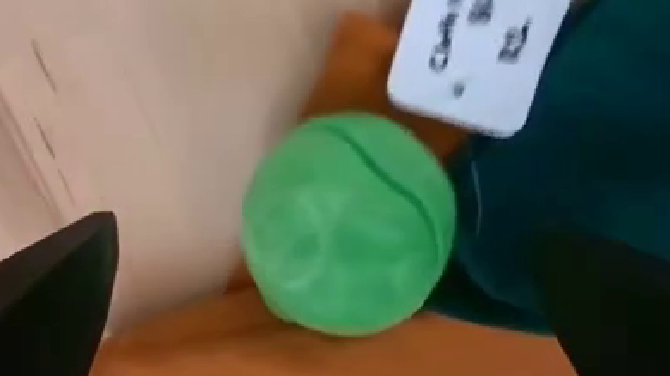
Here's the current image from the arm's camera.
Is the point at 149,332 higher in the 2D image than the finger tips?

No.

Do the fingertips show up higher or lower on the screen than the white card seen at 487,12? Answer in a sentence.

In the image, the fingertips appear lower than the white card seen at 487,12.

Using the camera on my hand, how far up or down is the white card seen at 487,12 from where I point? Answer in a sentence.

The white card seen at 487,12 is 3.9 cm up.

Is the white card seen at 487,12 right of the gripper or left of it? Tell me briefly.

Right, I think.

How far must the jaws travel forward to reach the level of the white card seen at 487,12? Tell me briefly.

Approximately 3.9 cm.

